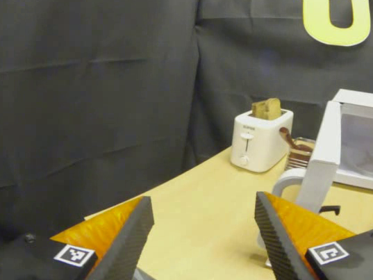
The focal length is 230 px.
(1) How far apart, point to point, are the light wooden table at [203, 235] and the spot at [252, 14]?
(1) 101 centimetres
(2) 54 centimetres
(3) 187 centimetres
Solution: 1
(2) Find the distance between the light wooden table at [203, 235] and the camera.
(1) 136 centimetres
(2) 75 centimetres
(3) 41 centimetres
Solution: 3
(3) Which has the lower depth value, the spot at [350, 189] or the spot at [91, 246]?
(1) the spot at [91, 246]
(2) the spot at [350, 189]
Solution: 1
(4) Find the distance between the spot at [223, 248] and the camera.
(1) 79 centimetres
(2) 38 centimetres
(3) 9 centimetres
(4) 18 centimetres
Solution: 2
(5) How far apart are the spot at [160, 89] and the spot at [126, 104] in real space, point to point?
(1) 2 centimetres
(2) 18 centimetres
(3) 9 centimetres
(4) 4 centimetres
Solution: 2
